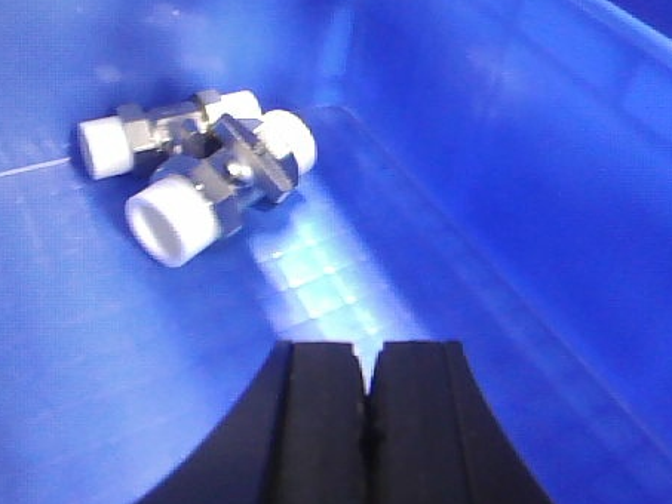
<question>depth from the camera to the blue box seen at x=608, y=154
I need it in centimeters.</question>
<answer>30.2 centimeters</answer>
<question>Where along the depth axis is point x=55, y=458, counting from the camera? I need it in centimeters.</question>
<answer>28.6 centimeters</answer>
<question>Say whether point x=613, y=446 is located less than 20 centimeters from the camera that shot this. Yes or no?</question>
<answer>no</answer>
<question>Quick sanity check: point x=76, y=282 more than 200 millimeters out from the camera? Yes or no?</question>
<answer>yes</answer>
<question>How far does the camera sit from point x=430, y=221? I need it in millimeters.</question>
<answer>399 millimeters</answer>
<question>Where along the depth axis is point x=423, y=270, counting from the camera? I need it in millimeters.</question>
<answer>375 millimeters</answer>
